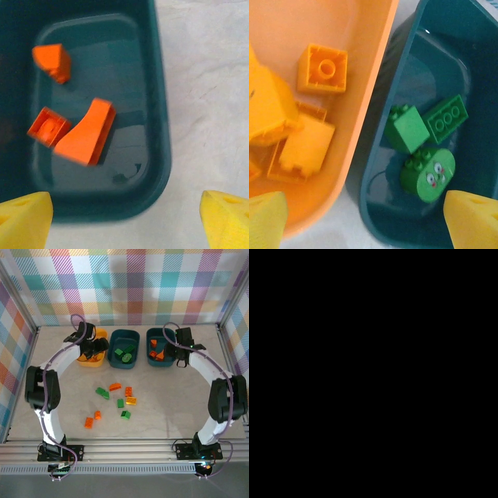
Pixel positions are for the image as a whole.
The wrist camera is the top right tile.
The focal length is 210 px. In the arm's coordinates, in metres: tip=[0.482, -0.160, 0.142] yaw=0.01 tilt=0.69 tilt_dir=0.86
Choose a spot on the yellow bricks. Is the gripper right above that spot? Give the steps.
Yellow bricks: at (322, 67)
Where the gripper would land: (321, 175)
Error right in the image ≈ 0.003 m
Error up in the image ≈ 0.084 m
Image right, in the arm's axes = (cos(yaw), sin(yaw)) = (cos(0.01), sin(0.01)) = (1.000, 0.010)
Image up, in the arm's axes = (-sin(yaw), cos(yaw)) = (-0.010, 1.000)
Move = error right × image right + error up × image up = 0.003 × (1.000, 0.010) + 0.084 × (-0.010, 1.000) = (0.002, 0.084) m
New position = tip + move = (0.482, -0.160) + (0.002, 0.084) = (0.484, -0.076) m
Length of the move = √(0.002² + 0.084²) = 0.084 m
Lined up (within 0.02 m)? 0.084 ≥ 0.02, so no
